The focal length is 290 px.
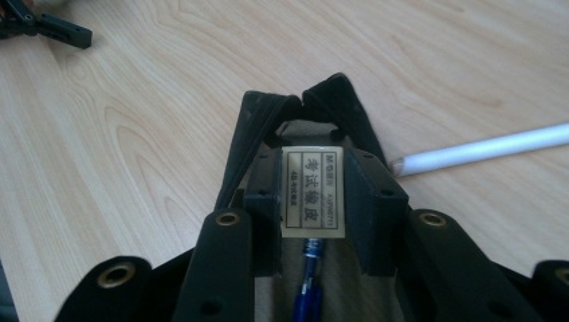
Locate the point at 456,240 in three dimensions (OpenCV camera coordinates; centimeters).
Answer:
(3.7, 1.7, 6.3)

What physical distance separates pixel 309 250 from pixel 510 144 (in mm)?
144

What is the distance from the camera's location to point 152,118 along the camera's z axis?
0.825 feet

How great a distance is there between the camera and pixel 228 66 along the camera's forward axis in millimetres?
261

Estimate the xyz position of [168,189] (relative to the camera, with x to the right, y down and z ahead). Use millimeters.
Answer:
(-88, 22, 221)

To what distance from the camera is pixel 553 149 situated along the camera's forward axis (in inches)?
7.38

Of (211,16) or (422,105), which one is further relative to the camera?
(211,16)

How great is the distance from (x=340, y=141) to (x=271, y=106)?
0.07 meters

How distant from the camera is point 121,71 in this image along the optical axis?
0.28 metres

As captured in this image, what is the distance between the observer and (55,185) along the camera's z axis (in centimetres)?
24.0

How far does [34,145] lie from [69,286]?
139mm

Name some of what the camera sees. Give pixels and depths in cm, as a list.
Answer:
- white pen-like stick (483,148): 18.5 cm
- small eraser (312,172): 9.8 cm
- blue pen (307,285): 17.4 cm
- black pencil case (259,124): 15.3 cm

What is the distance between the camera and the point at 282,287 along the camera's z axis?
180 mm

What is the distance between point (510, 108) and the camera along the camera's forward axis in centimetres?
20.4

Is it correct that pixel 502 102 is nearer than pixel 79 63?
Yes

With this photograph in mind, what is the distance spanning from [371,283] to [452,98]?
0.14 meters

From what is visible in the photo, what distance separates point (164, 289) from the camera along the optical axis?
0.06 metres

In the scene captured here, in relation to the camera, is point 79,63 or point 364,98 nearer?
point 364,98
